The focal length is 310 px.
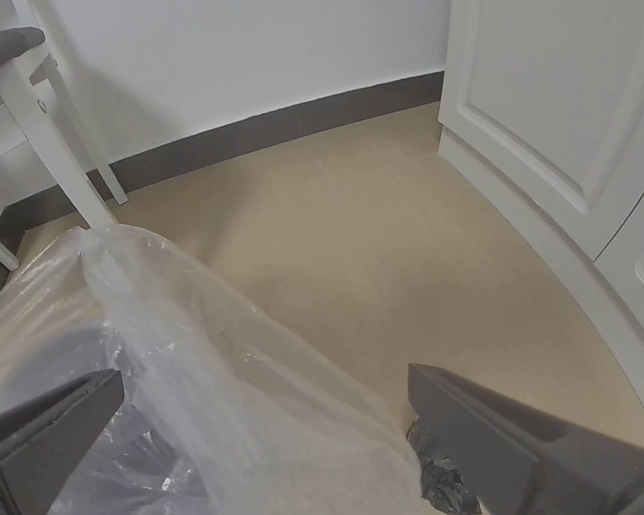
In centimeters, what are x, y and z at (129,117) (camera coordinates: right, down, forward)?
(-40.7, -29.8, 54.0)

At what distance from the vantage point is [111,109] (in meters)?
0.508

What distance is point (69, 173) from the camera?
0.229 metres

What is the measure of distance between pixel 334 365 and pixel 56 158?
409 mm

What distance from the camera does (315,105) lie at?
699 mm

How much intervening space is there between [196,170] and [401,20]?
618mm

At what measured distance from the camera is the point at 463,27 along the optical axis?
0.427 m

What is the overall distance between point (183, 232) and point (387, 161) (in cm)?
46.5

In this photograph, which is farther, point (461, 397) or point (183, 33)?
point (183, 33)

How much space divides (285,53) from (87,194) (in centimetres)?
52.3

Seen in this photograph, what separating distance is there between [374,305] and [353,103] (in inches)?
20.72

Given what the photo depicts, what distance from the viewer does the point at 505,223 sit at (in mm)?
553

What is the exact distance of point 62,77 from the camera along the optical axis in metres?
0.377

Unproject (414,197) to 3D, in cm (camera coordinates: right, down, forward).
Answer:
(18.4, -11.3, 60.3)

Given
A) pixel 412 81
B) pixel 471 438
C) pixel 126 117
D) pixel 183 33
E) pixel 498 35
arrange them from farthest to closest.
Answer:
1. pixel 412 81
2. pixel 126 117
3. pixel 183 33
4. pixel 498 35
5. pixel 471 438

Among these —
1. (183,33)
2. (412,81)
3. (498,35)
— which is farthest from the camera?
(412,81)

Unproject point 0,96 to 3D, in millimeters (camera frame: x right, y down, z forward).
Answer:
(-258, -127, 144)

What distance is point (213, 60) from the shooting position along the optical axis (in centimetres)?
52.8

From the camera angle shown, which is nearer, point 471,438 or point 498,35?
point 471,438

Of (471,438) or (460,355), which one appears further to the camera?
(460,355)

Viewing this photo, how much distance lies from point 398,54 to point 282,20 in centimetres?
31.4

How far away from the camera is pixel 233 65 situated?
0.553 meters

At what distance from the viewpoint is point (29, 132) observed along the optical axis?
0.179 m
